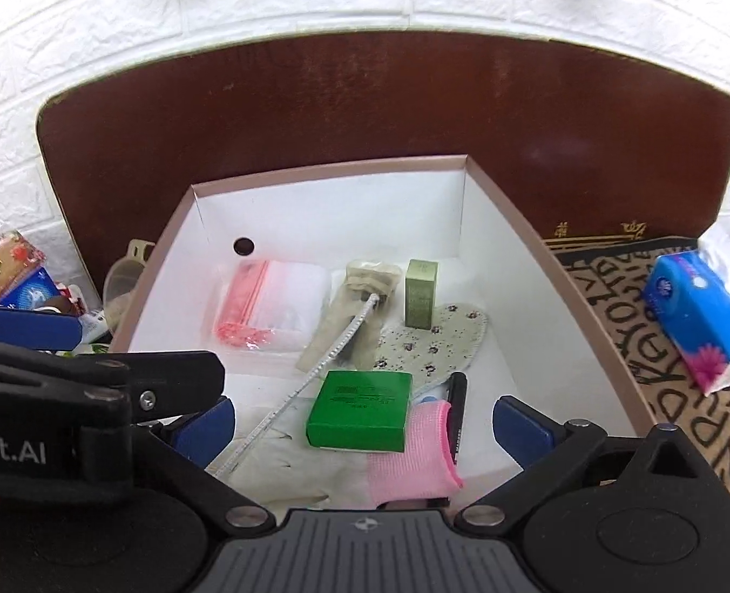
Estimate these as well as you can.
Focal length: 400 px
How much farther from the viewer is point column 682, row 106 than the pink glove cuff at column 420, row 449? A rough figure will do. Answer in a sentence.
The distance from the camera to point column 682, row 106 exceeds that to the pink glove cuff at column 420, row 449 by 9 cm.
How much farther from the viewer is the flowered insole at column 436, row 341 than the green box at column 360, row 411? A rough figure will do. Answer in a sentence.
The distance from the camera to the flowered insole at column 436, row 341 exceeds that to the green box at column 360, row 411 by 9 cm.
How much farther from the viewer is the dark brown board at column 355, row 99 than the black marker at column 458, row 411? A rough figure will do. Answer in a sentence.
The distance from the camera to the dark brown board at column 355, row 99 exceeds that to the black marker at column 458, row 411 by 4 cm.
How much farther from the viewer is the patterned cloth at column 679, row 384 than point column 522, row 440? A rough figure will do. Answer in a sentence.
The distance from the camera to the patterned cloth at column 679, row 384 exceeds that to point column 522, row 440 by 17 cm.
